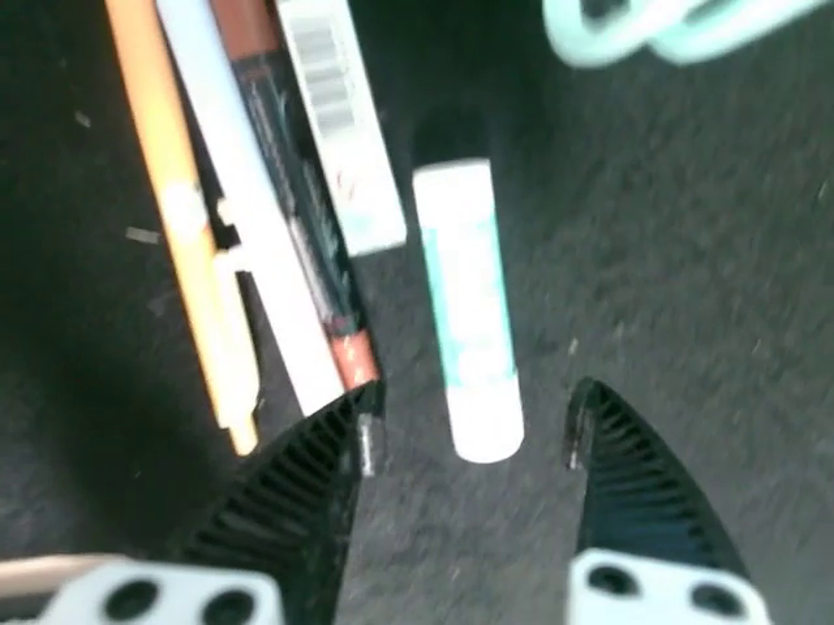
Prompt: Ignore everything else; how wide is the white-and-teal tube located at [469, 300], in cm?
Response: 2.1

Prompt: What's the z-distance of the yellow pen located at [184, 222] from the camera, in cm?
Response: 15.9

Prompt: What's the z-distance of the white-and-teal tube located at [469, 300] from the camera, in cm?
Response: 16.5

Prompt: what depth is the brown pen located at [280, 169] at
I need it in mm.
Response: 157

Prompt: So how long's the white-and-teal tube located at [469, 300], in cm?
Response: 9.3

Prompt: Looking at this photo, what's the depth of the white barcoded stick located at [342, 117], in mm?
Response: 156

